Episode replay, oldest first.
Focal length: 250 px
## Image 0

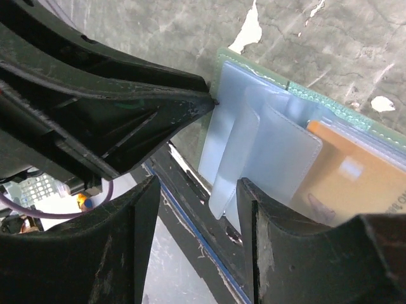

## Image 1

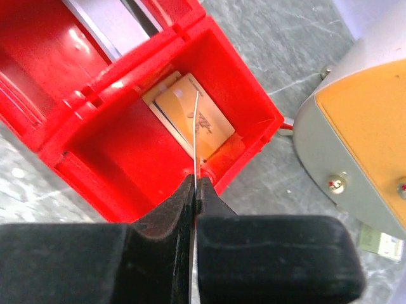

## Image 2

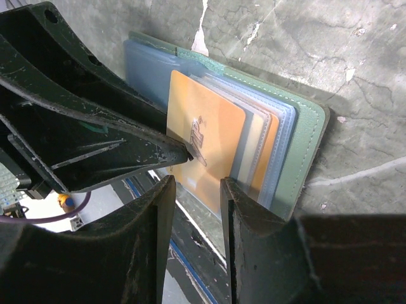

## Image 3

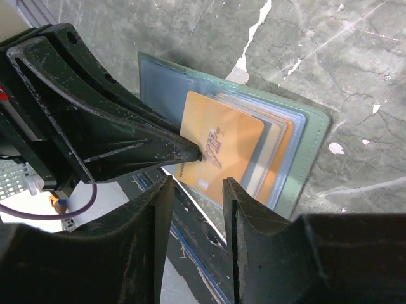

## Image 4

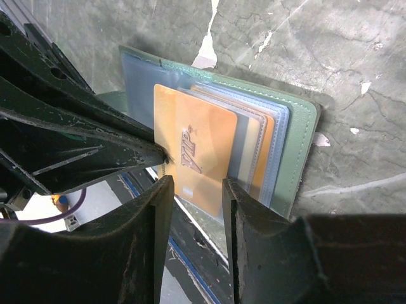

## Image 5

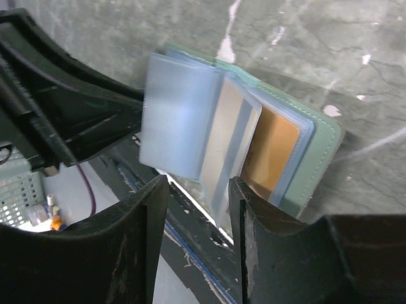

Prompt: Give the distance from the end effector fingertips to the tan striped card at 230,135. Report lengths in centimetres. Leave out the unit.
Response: 3.2

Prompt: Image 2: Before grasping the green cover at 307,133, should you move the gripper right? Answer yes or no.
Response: yes

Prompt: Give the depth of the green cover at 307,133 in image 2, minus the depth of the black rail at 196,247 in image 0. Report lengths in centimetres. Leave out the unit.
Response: -15.1

